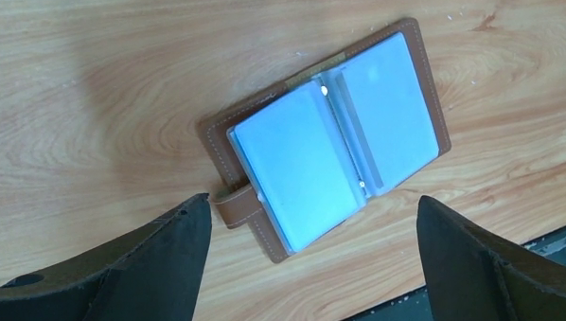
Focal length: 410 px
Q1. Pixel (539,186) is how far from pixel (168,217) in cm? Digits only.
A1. 35.7

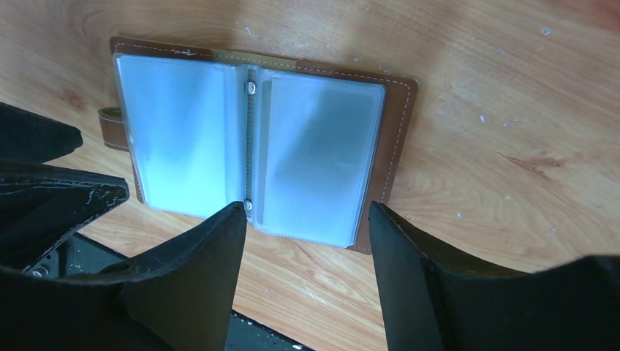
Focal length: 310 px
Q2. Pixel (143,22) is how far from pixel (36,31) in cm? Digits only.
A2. 7.1

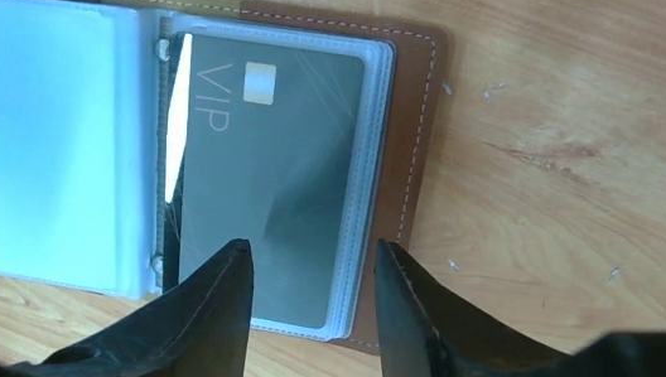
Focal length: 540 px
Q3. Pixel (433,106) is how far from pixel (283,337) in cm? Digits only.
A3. 9.4

